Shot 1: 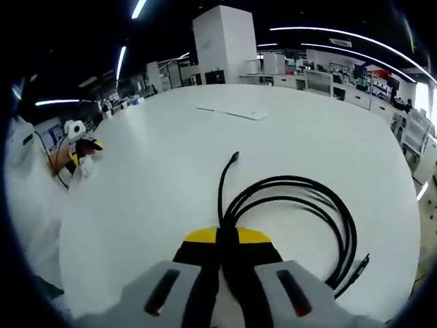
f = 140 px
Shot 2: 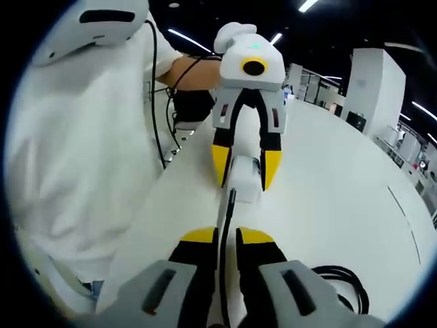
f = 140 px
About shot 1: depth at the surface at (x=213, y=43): 229.6 centimeters
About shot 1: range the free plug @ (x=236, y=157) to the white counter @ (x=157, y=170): 14.1 centimeters
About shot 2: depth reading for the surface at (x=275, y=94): 15.2 centimeters
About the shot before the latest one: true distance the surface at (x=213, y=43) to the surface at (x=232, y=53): 53.8 centimeters
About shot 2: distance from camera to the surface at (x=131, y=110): 17.7 centimeters
